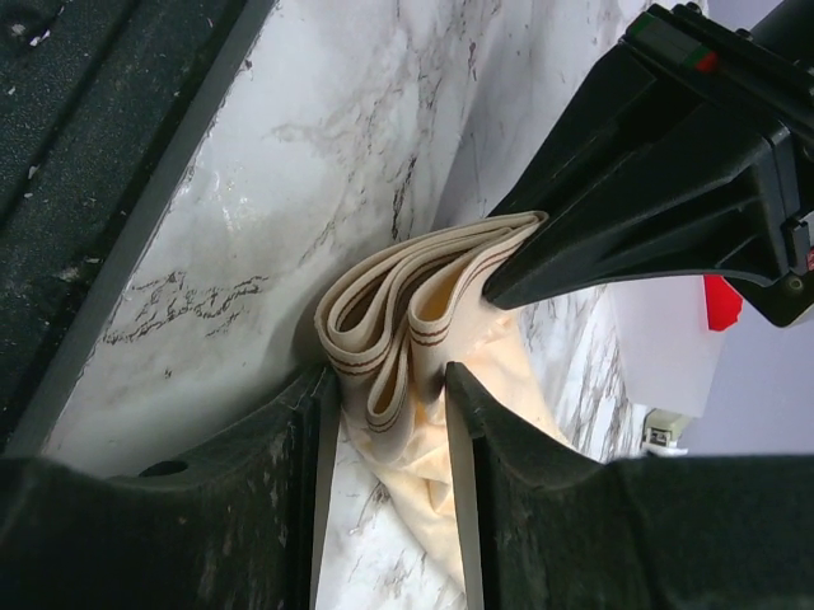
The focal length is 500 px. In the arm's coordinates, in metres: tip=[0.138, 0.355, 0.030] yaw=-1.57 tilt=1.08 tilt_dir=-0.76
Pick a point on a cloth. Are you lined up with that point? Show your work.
Cloth: at (408, 311)
Where the gripper would land, going straight down: (391, 373)
Error right in the image ~ -0.004 m
Error up in the image ~ 0.020 m
Image right, in the arm's axes = (cos(yaw), sin(yaw)) = (cos(-1.57), sin(-1.57)) = (0.001, -1.000)
Image up, in the arm's axes = (-sin(yaw), cos(yaw)) = (1.000, 0.001)
Move = error right * image right + error up * image up = -0.004 * (0.001, -1.000) + 0.020 * (1.000, 0.001) = (0.020, 0.004) m
Goal = tip + move = (0.138, 0.355) + (0.020, 0.004) = (0.158, 0.359) m
Length of the move = sqrt(0.020**2 + 0.004**2) = 0.02040 m
Lined up (within 0.02 m)? 0.02040 >= 0.02, so no
